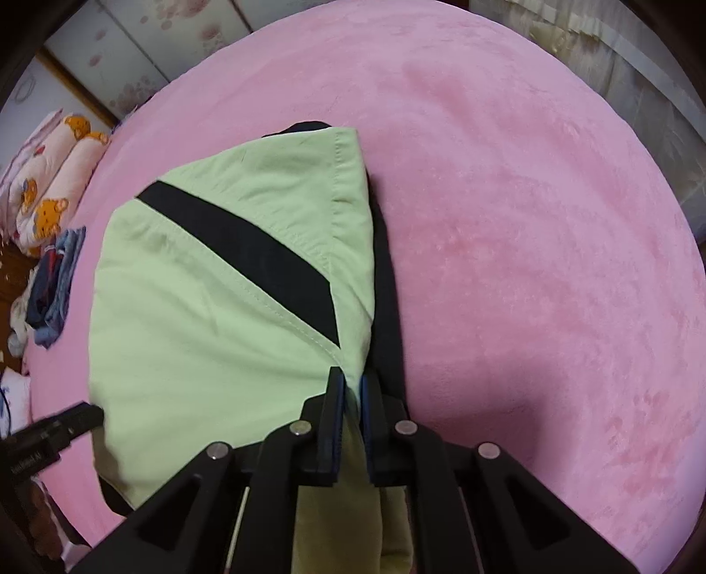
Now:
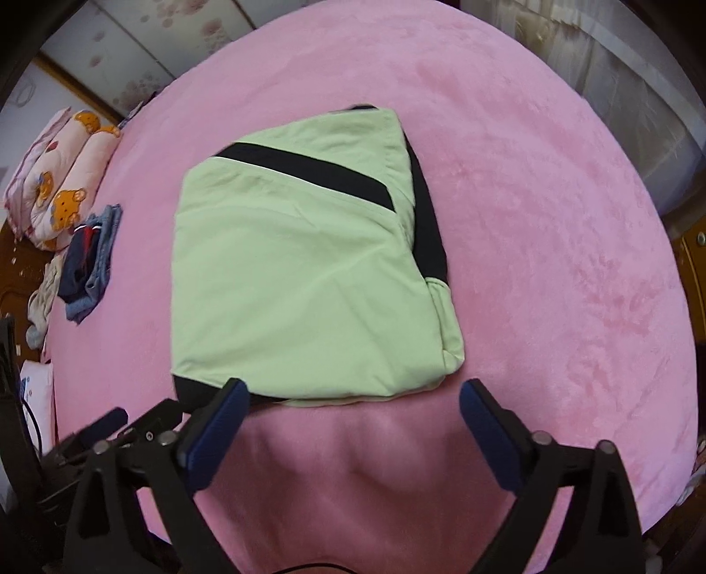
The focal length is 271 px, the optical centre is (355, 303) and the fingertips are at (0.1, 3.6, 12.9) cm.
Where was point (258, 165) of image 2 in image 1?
[169, 218]
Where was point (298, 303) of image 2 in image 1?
[193, 448]
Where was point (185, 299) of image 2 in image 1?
[97, 391]
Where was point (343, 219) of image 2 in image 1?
[256, 333]
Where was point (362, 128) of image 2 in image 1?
[301, 163]
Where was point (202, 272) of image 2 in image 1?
[108, 364]
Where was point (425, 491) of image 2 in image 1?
out of view
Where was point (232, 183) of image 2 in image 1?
[143, 239]
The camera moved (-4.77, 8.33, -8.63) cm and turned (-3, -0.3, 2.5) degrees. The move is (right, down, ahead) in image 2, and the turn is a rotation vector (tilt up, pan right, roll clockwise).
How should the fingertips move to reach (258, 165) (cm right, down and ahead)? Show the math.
In image 1: (169, 218)
Lens distortion: too large to triangulate
Depth ≈ 25.7 cm
Right of the camera ≈ -10.7 cm
Down from the camera ≈ -15.3 cm
Offset = (right, down, depth) − fingertips = (-10.7, -15.3, 25.7) − (0.1, 3.6, 12.9) = (-10.8, -18.9, 12.8) cm
If I closed now, would that point be between the fingertips? no
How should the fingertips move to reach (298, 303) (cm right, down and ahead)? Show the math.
In image 1: (193, 448)
Lens distortion: too large to triangulate
Depth ≈ 21.2 cm
Right of the camera = (x − centre x) × depth / focal length = (298 − 355) × 21.2 / 271 = -4.5 cm
Down from the camera = (y − centre y) × depth / focal length = (303 − 303) × 21.2 / 271 = 0.0 cm
Offset = (right, down, depth) − fingertips = (-4.5, 0.0, 21.2) − (0.1, 3.6, 12.9) = (-4.6, -3.6, 8.3) cm
If I closed now, would that point be between the fingertips? no
